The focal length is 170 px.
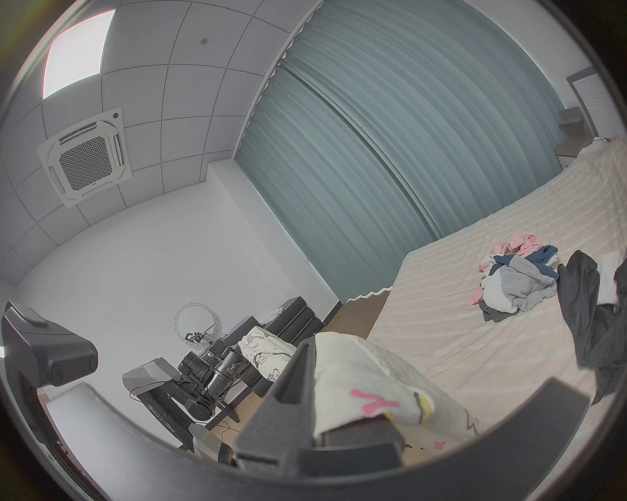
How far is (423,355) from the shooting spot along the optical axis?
476 millimetres

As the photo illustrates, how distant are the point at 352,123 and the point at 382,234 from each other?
1109 millimetres

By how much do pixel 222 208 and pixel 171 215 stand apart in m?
0.768

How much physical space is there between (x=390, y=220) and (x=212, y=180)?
8.412 ft

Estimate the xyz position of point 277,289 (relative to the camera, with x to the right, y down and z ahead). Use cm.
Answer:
(-50.6, 54.9, 235.6)

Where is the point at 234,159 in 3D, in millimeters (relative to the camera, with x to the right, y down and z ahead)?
(-1302, -1517, 2437)

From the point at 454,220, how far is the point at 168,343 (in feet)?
10.205

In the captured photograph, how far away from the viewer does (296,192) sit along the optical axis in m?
2.055

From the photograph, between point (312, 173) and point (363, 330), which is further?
point (312, 173)

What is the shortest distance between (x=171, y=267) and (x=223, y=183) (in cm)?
135.7

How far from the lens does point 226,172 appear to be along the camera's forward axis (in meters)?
2.265

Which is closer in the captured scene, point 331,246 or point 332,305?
point 331,246

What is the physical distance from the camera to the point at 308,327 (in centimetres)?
206.5

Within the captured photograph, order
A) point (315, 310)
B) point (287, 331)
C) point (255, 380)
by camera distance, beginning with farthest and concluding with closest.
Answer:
point (315, 310) → point (287, 331) → point (255, 380)

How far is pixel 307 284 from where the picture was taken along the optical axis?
2293 millimetres

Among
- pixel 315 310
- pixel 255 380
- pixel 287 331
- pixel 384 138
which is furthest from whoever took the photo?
pixel 315 310

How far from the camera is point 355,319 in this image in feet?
6.122

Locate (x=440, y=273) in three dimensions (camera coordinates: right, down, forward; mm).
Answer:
(711, 127, 804)

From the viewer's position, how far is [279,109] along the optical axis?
1609mm

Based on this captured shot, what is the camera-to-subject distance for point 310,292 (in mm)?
2282

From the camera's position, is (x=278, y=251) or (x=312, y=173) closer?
(x=312, y=173)

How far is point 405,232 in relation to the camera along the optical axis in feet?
4.965

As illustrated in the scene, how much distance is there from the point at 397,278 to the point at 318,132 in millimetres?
1573
